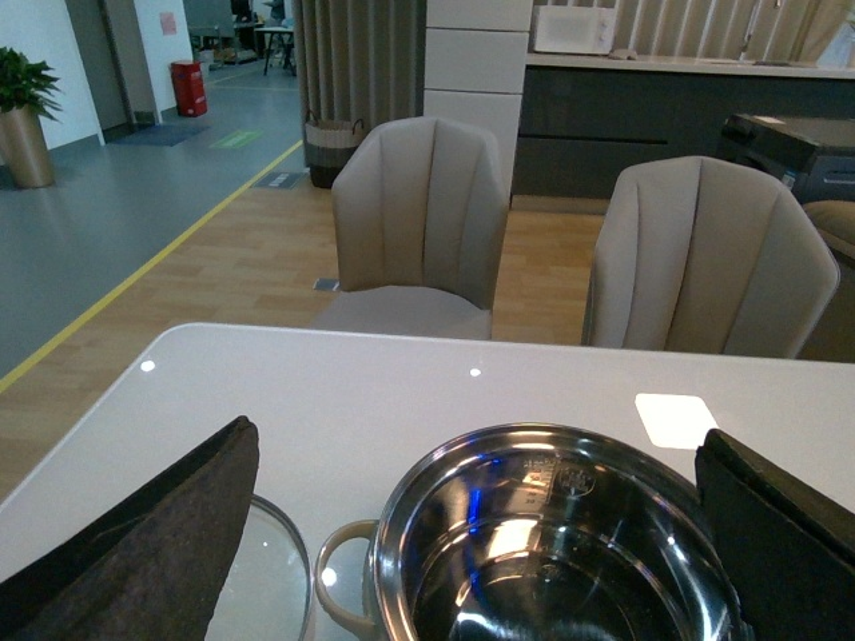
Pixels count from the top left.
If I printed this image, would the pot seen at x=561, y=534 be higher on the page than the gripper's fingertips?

no

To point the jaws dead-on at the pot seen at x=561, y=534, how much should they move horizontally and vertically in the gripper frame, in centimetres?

9.9 centimetres right, 28.4 centimetres down

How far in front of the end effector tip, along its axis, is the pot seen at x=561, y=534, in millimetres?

206 millimetres

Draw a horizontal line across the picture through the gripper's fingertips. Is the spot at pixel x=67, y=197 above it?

yes

